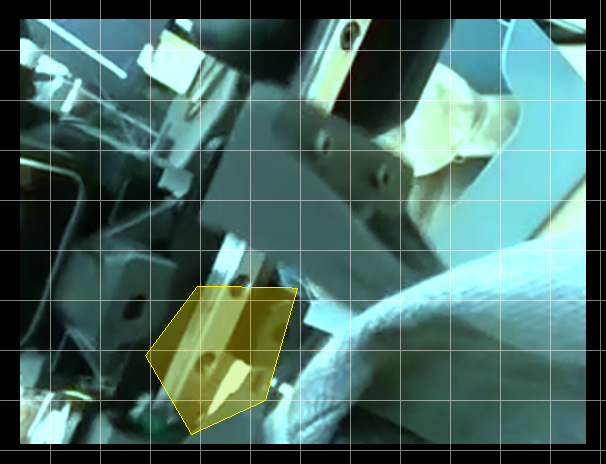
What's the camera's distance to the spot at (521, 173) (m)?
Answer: around 0.485 meters
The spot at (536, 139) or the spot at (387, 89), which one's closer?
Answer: the spot at (387, 89)
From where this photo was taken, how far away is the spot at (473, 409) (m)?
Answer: around 0.101 meters
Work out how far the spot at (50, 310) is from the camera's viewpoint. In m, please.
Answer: around 0.160 meters
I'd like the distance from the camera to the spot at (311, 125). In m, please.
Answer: around 0.144 meters
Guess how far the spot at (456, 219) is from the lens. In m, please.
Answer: around 0.488 meters
